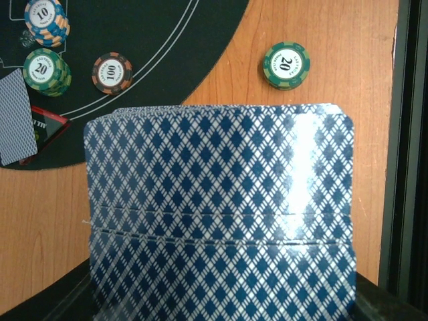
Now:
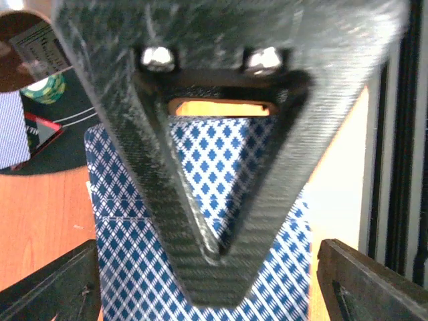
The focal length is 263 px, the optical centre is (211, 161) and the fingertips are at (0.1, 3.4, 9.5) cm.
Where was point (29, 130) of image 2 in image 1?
[36, 123]
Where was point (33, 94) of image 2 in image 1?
[39, 87]
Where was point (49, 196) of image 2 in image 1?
[58, 190]
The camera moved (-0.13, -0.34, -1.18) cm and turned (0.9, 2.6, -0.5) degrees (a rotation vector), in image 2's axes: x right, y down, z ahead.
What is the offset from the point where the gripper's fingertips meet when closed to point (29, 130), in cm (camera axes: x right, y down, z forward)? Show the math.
Match in image 1: (36, 123)
Lens distortion: small
Corrected for the turn = (36, 123) rotated by (-0.9, -2.6, 0.5) degrees = (19, 124)
Shift in x = 19 − 29 = -10 px
Pixels from centre = 19 − 211 = -192 px
Depth = (focal length × move right − pixels from centre × move ahead) / shift = (263 × (-0.13) − (-192) × (-1.18)) / (-10) = (-34.19 − 226.56) / (-10) = -260.75 / (-10) = 26.1 cm
Right of the camera ≈ -18.4 cm
Down from the camera ≈ -3.2 cm
Offset = (right, down, depth) − fingertips = (-18.4, -3.2, 26.1) − (0.1, 3.4, 9.5) = (-18.5, -6.6, 16.6) cm
Is that point where the fingertips would close? no
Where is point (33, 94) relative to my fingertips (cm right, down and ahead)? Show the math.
Match in image 1: (39, 87)
Lens distortion: small
Corrected for the turn = (39, 87) rotated by (-0.9, -2.6, 0.5) degrees = (23, 88)
Shift in x = 23 − 33 = -10 px
Pixels from centre = 23 − 211 = -188 px
Depth = (focal length × move right − pixels from centre × move ahead) / shift = (263 × (-0.13) − (-188) × (-1.18)) / (-10) = (-34.19 − 221.84) / (-10) = -256.03 / (-10) = 25.6 cm
Right of the camera ≈ -17.6 cm
Down from the camera ≈ -6.6 cm
Offset = (right, down, depth) − fingertips = (-17.6, -6.6, 25.6) − (0.1, 3.4, 9.5) = (-17.7, -10.0, 16.1) cm
Is that point where the fingertips would close? no
